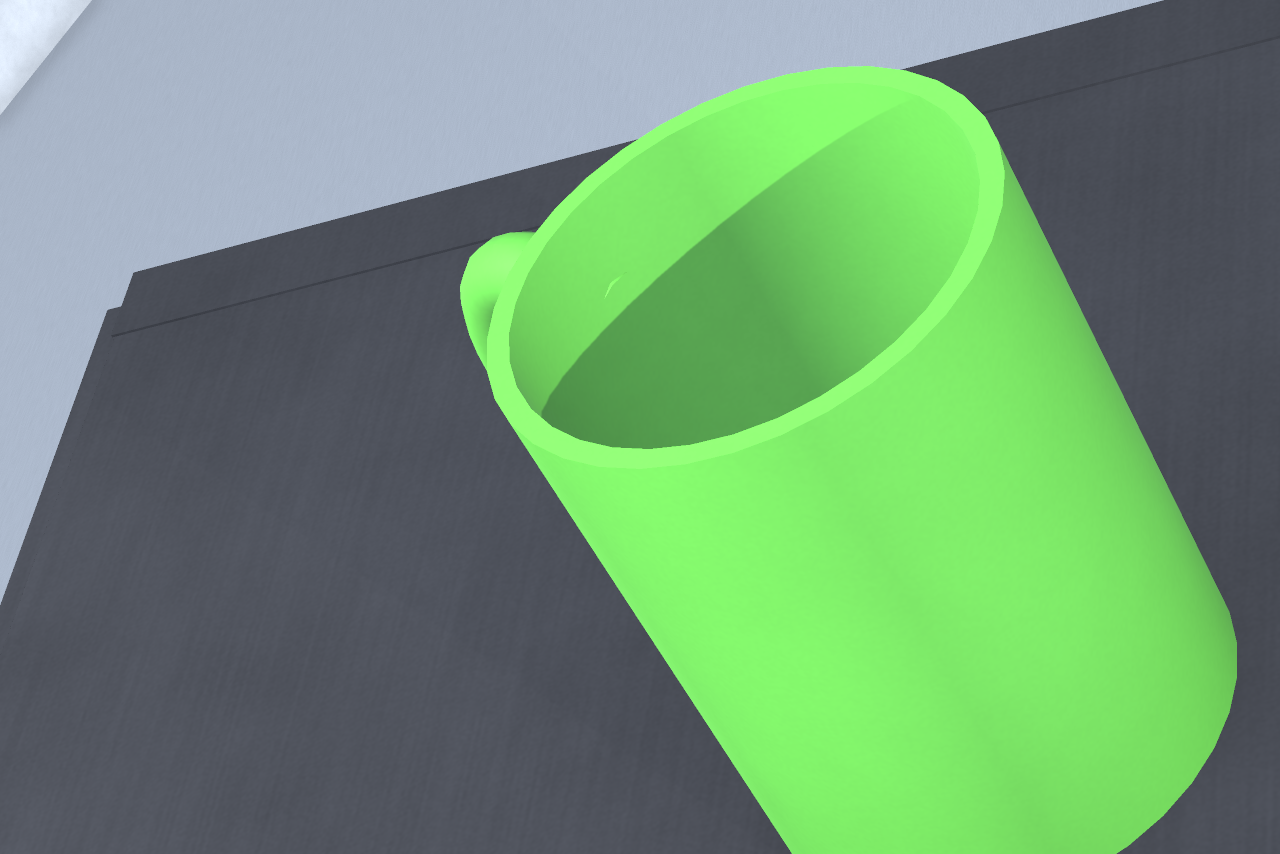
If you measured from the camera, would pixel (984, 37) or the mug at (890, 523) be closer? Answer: The mug at (890, 523)
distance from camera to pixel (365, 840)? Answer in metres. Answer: 0.490 m
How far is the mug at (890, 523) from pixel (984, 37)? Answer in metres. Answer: 2.793 m
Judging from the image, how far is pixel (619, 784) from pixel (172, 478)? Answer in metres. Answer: 0.130 m
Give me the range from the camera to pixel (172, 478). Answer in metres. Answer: 0.573 m
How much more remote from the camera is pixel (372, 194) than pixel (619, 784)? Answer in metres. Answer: 2.928 m
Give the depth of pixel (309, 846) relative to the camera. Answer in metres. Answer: 0.495 m
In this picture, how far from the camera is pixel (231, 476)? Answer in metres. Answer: 0.566 m
